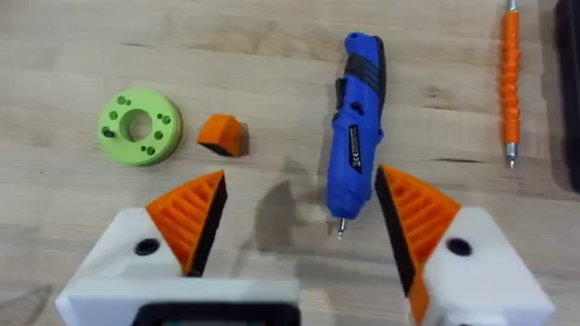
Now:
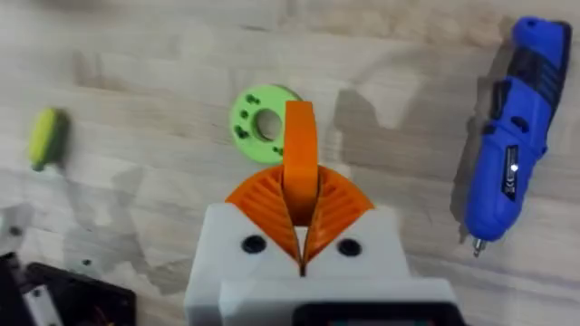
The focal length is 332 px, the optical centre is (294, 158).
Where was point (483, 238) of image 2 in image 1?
[344, 217]
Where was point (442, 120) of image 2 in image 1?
[302, 120]
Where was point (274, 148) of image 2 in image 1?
[142, 148]
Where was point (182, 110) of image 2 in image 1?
[46, 119]
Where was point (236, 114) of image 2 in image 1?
[105, 116]
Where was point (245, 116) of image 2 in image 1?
[114, 117]
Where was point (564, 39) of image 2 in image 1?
[378, 47]
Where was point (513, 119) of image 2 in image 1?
[351, 104]
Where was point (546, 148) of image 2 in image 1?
[381, 131]
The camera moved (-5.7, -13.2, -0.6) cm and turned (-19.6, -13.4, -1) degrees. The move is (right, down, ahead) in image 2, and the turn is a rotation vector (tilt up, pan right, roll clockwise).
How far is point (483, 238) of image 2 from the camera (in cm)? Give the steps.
Match in image 1: (344, 217)
Lens distortion: small
With the camera's turn undone = (344, 217) rotated by (19.6, 13.4, 1) degrees = (428, 104)
Parallax in y = 104 − 238 = -134 px
Pixels from centre = 104 − 158 = -54 px
Depth = (focal length × move down − pixels from centre × move ahead) ÷ parallax = (332 × (-13.2) − (-54) × (-0.6)) ÷ (-134) = (-4382.4 − 32.4) ÷ (-134) = -4414.8 ÷ (-134) = 32.9 cm
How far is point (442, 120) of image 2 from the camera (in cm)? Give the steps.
Match in image 1: (302, 120)
Lens distortion: small
With the camera's turn undone = (302, 120) rotated by (19.6, 13.4, 1) degrees = (390, -8)
Parallax in y = -8 − 120 = -128 px
Pixels from centre = -8 − 158 = -166 px
Depth = (focal length × move down − pixels from centre × move ahead) ÷ parallax = (332 × (-13.2) − (-166) × (-0.6)) ÷ (-128) = (-4382.4 − 99.6) ÷ (-128) = -4482 ÷ (-128) = 35.0 cm
